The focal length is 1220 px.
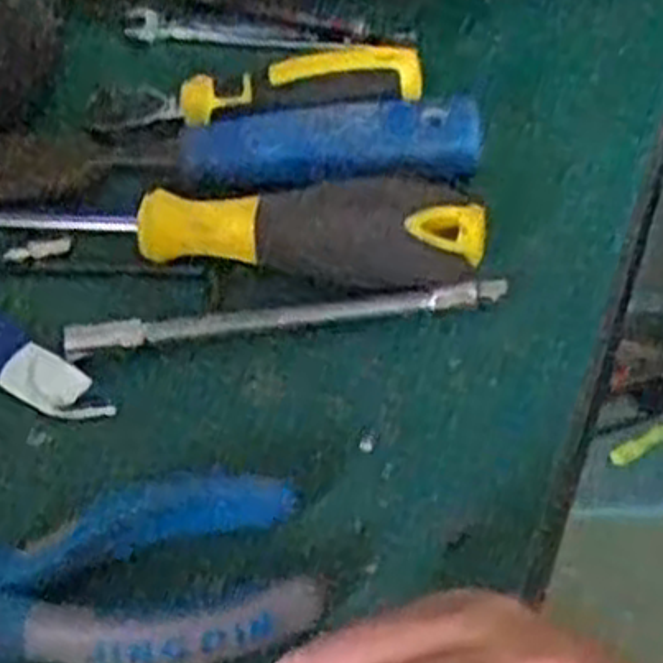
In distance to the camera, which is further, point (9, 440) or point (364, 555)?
point (9, 440)

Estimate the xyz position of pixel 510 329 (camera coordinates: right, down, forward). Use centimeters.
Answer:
(5.6, 0.0, 38.9)

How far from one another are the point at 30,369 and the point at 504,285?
153 mm

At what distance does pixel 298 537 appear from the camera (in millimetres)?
334

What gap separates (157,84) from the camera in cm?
47.1

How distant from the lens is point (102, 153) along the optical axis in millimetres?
451

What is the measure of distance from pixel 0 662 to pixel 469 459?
14.4 centimetres

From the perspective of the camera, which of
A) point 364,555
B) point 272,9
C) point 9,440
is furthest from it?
point 272,9

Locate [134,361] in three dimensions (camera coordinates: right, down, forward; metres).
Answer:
(-0.062, 0.009, 0.385)

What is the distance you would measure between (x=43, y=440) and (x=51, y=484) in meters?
0.021

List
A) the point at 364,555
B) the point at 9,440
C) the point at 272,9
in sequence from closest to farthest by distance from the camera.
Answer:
the point at 364,555, the point at 9,440, the point at 272,9

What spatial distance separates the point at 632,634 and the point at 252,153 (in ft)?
2.915

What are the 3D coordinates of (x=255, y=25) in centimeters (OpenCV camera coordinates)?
(-3.1, -12.4, 51.5)

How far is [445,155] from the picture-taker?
17.43 inches

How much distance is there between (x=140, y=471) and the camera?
351 millimetres

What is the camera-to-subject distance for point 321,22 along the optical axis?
0.512 metres

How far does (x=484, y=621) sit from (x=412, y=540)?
88mm

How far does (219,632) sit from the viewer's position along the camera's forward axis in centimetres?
30.6

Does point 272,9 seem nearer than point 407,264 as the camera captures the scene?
No

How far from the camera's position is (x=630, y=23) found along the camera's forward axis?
529 mm

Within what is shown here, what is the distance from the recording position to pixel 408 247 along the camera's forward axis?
38.9 cm

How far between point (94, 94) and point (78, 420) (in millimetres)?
142
